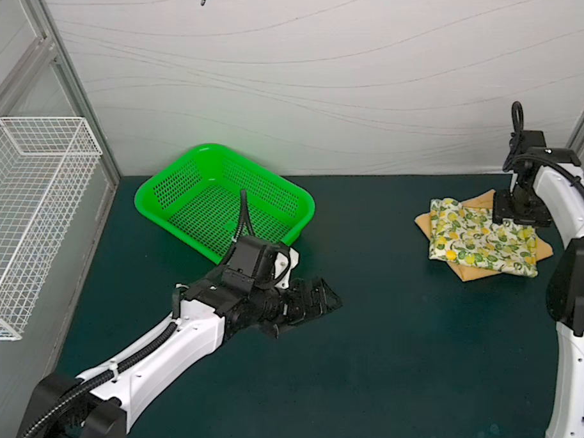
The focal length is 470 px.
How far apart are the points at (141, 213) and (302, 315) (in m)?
0.51
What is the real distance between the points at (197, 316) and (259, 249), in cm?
13.4
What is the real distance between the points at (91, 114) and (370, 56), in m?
0.66
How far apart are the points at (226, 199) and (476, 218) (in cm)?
61.6
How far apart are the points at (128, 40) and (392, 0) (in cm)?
54.3
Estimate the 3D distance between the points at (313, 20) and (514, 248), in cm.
66.1
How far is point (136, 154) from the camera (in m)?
1.21
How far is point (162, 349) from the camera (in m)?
0.51
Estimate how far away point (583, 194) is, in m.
0.70
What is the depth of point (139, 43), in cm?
97.4
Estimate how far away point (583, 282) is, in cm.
62.3
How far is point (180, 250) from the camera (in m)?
1.00
